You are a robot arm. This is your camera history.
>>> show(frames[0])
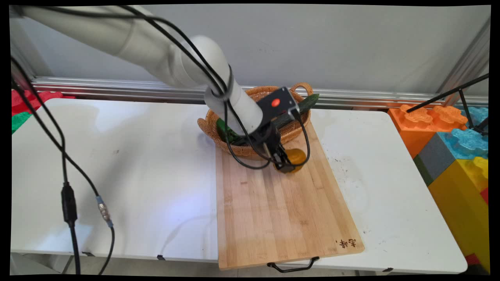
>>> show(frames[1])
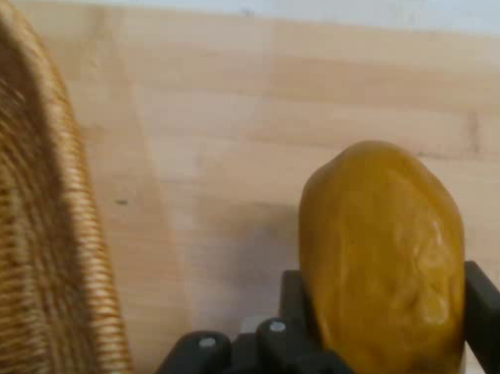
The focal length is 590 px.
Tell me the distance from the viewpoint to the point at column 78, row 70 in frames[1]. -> 28.3 cm
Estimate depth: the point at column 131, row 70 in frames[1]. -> 28.2 cm
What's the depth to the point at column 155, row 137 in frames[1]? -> 27.1 cm
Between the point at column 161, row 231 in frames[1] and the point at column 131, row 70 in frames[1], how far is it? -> 7.9 cm
